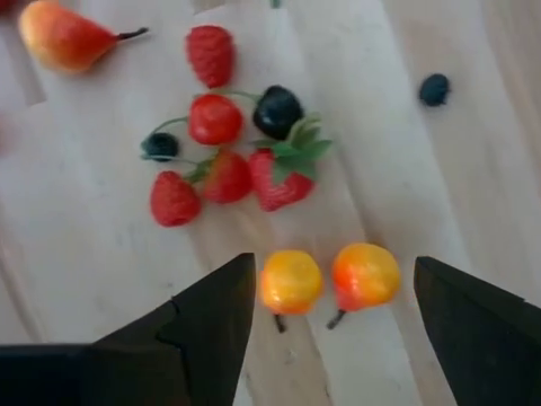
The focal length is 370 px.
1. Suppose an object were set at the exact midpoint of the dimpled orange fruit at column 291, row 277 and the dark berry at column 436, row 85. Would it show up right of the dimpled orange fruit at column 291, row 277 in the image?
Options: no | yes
yes
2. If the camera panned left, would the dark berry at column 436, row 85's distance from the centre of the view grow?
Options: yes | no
yes
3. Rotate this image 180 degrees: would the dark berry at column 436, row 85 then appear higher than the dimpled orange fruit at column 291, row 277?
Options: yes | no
no
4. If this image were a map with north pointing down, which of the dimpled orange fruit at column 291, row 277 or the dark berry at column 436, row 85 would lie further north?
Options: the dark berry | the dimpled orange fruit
the dimpled orange fruit
